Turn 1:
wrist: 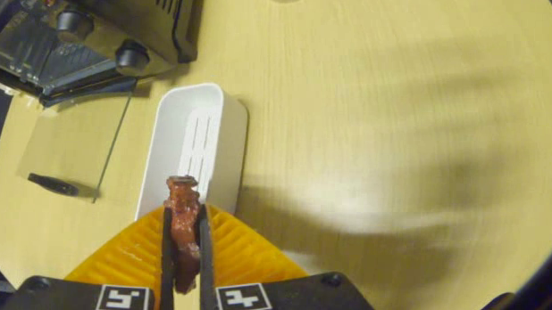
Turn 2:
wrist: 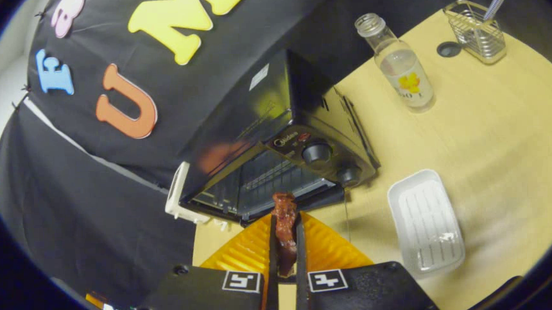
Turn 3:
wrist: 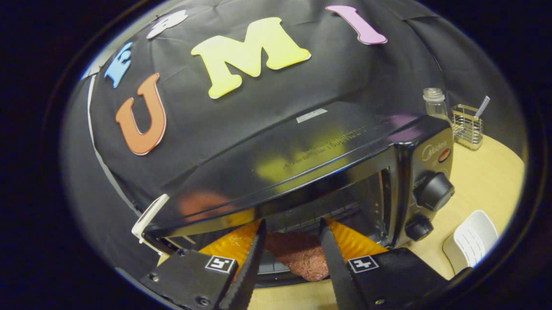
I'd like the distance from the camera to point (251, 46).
39.6 cm.
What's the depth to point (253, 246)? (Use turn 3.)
8.9 cm.
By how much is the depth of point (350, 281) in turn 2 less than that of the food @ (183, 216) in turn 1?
6.3 cm.
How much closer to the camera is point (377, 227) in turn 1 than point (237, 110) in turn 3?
27.3 cm.
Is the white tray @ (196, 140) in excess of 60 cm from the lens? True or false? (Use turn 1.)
False.
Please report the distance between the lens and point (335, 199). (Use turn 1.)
20.1 cm.
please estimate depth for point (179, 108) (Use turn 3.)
43.5 cm.
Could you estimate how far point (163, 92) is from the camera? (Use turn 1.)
28.8 cm.
